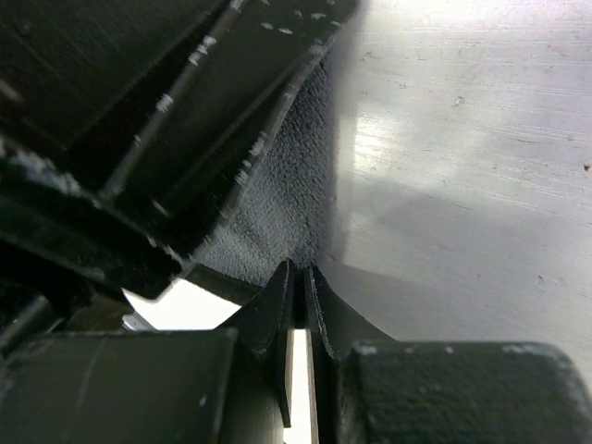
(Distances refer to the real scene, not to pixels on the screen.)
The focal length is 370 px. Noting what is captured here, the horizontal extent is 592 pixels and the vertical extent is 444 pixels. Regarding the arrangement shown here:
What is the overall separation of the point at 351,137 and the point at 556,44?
0.186 ft

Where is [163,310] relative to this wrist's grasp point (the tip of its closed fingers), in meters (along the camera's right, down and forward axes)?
(-0.105, 0.045, 0.126)

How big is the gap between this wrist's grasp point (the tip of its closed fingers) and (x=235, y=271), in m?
0.041

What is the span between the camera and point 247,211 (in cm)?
15.6

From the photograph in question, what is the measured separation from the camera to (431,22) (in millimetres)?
90

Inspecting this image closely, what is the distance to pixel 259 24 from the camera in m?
0.076

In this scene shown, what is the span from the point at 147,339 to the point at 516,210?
0.300 feet

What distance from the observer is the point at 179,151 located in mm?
75

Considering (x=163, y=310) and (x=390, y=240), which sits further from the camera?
(x=163, y=310)

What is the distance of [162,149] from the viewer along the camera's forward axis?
2.86 inches

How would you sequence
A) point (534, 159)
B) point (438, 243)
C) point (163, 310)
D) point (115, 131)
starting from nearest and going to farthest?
point (115, 131)
point (534, 159)
point (438, 243)
point (163, 310)

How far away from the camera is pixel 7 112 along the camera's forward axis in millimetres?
53

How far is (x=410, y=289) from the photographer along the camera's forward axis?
12.3cm

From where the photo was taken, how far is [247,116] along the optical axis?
0.082 metres

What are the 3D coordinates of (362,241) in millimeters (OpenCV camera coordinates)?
(21, 5, 129)

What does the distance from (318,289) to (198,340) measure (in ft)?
0.260

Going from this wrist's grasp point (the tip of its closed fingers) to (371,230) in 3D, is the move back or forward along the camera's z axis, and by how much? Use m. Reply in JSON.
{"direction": "back", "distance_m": 0.024}

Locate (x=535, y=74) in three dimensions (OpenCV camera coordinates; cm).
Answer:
(5.2, -3.4, 8.0)

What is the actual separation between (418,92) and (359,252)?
5.8 centimetres

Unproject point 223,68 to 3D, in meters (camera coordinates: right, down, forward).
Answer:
(-0.016, -0.032, 0.073)

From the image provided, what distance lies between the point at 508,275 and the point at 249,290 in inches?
4.36

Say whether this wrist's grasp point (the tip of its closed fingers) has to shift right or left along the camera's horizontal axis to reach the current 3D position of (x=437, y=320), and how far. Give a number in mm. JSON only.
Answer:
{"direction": "right", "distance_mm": 46}

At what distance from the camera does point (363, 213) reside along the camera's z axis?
0.125m

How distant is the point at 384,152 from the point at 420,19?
1.42 inches

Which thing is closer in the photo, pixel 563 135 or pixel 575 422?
pixel 575 422

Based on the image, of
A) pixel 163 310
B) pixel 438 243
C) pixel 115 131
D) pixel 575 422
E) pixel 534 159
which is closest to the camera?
pixel 575 422

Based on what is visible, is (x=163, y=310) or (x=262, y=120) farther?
(x=163, y=310)
